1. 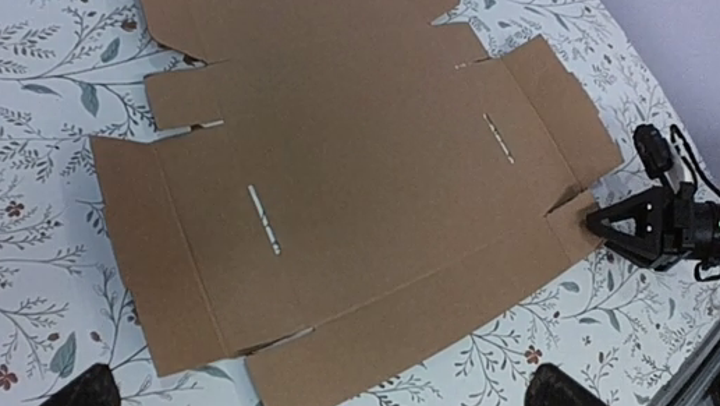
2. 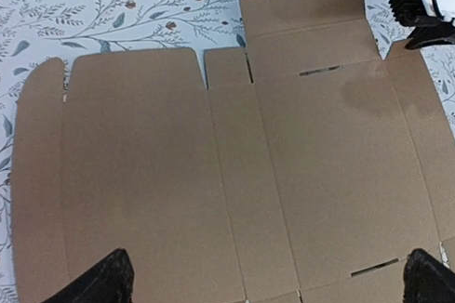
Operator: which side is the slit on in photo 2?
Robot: Right.
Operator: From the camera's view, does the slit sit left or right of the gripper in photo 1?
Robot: Left.
